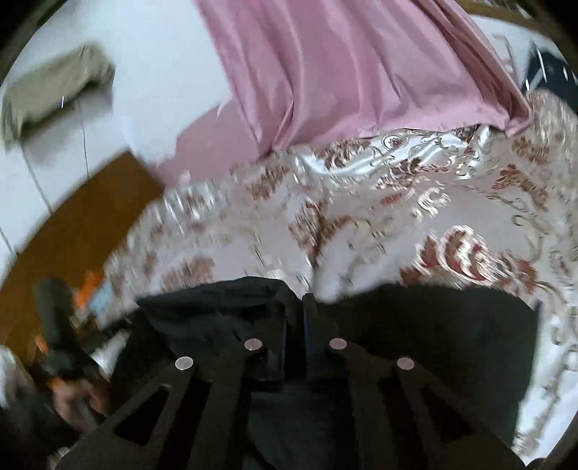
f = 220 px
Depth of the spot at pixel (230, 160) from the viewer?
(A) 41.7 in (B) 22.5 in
(A) 41.7 in
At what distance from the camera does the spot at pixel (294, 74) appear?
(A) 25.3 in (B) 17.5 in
(A) 25.3 in
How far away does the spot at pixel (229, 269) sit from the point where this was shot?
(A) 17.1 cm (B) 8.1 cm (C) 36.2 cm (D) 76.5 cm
(C) 36.2 cm
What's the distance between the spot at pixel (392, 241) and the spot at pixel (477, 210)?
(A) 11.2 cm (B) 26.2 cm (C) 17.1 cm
(A) 11.2 cm
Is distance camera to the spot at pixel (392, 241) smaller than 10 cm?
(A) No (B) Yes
(A) No
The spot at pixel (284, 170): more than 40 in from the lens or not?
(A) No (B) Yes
(A) No
